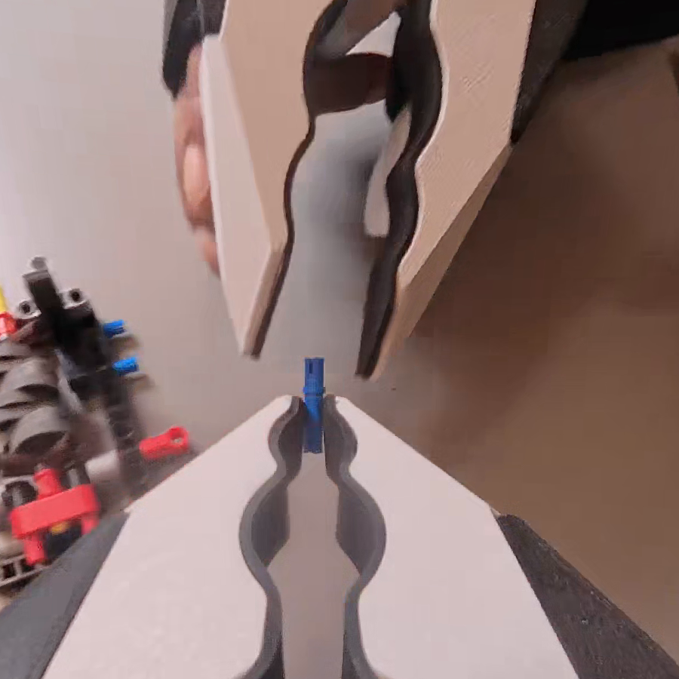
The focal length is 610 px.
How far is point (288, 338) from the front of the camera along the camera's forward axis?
0.233 metres

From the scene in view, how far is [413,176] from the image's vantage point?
0.151m

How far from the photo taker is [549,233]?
0.280 m

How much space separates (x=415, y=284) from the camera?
0.151 meters

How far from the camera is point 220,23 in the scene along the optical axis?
13.8 cm

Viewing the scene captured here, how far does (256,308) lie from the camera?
0.141 metres

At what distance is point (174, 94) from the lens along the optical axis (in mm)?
189
